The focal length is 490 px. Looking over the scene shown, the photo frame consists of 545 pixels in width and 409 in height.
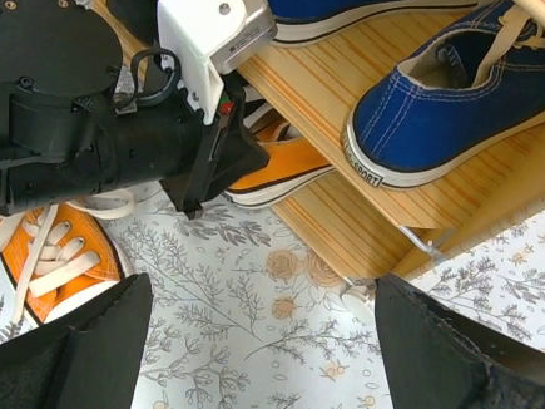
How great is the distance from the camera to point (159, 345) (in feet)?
1.320

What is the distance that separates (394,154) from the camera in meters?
0.280

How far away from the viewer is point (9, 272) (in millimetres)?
377

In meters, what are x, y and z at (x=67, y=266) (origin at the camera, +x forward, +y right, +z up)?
(0.356, -0.151, -0.046)

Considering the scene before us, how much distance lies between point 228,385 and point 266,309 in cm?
7.1

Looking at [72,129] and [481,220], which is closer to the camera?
[72,129]

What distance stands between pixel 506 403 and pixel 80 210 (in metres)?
0.376

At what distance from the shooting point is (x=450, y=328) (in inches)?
3.76

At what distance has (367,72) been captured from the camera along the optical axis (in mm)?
342

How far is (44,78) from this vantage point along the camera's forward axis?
0.192 metres

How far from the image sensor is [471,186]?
12.34 inches

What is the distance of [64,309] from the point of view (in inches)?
14.20

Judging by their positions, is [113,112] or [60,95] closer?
[60,95]

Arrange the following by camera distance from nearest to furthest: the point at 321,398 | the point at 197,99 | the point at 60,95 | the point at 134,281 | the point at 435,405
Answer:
the point at 435,405
the point at 134,281
the point at 60,95
the point at 197,99
the point at 321,398

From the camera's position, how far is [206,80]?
26.2 cm

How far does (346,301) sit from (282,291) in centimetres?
5.7

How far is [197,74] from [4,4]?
98mm

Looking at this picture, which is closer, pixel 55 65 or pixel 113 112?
pixel 55 65

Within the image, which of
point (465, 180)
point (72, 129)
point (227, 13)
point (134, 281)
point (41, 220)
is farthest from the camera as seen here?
point (41, 220)

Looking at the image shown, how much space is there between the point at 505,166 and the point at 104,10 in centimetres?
39.7

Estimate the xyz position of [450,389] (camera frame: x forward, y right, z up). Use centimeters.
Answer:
(8.6, 3.2, -3.3)

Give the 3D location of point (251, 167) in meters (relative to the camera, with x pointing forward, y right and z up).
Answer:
(0.381, -0.017, 0.028)

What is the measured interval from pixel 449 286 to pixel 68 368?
42.6 cm
